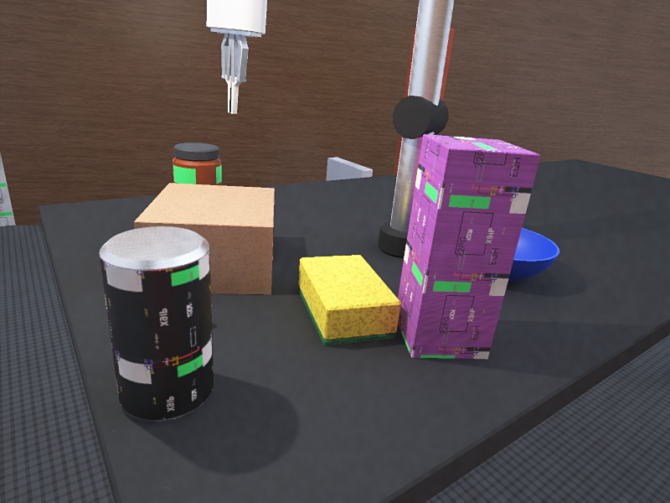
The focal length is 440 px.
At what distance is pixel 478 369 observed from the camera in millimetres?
388

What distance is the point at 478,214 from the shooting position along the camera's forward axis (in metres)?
0.346

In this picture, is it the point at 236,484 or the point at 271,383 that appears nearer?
the point at 236,484

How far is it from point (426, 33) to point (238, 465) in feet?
1.593

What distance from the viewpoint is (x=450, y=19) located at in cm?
51.3

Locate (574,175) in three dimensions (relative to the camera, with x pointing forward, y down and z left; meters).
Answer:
(1.298, -0.224, -0.709)

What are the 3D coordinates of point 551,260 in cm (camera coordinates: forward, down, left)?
(52.6, 1.1, -25.9)

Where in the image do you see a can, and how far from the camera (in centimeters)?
(159, 320), 27.0 centimeters

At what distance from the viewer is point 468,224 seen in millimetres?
348

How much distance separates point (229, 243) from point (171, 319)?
0.186 m

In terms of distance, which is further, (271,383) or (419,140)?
(419,140)

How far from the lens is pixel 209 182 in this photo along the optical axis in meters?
0.615

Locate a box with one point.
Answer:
[225,230]

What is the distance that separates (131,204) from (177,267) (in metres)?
0.530

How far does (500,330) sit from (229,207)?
321mm

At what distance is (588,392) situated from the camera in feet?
5.452

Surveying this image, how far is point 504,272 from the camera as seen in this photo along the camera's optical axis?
0.368 m

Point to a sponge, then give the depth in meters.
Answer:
[347, 300], 0.401 meters

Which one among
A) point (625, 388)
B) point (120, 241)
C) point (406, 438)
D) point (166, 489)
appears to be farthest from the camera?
point (625, 388)

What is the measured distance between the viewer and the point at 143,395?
0.951ft
